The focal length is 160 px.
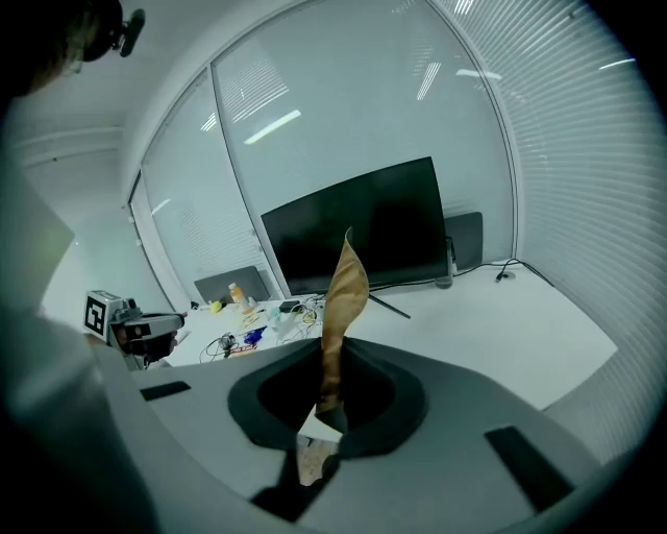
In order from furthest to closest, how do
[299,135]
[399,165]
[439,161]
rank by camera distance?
[299,135] → [439,161] → [399,165]

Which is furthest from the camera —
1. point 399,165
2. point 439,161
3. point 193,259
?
point 193,259

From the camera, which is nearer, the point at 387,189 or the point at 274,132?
the point at 387,189

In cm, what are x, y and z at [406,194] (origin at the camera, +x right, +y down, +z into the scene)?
(20.4, -19.5, 40.1)

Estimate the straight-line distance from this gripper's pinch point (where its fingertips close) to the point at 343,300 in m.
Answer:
0.030

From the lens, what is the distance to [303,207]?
1.651ft

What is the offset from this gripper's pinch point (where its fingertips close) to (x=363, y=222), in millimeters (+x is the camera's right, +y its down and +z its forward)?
(94, -179, 362)

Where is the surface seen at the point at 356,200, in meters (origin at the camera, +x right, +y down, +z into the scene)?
(0.066, -0.188, 0.448)

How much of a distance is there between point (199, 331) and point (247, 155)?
1057mm

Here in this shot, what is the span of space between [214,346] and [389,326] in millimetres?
806

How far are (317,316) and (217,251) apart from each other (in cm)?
79.0

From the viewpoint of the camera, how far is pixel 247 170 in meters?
0.649

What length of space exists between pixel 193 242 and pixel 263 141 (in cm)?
87.7

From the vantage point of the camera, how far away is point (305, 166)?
593 millimetres

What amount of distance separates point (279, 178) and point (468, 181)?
0.794 metres

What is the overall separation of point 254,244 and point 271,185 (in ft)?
1.052

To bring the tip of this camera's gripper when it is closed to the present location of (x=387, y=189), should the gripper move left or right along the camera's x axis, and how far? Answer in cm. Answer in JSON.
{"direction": "right", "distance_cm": 15.6}

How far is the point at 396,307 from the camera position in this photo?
1.816ft

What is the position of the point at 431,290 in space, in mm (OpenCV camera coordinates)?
(386, 106, 563)

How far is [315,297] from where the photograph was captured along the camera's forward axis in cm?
78.0

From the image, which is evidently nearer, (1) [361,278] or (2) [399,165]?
(1) [361,278]

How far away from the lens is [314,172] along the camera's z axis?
597 millimetres

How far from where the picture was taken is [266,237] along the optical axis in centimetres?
76.4

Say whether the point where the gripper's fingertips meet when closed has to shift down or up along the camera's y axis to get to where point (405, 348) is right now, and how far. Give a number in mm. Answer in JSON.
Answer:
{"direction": "down", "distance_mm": 185}

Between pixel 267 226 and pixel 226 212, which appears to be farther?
pixel 226 212

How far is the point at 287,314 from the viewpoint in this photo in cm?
66.5

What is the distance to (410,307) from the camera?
526 millimetres
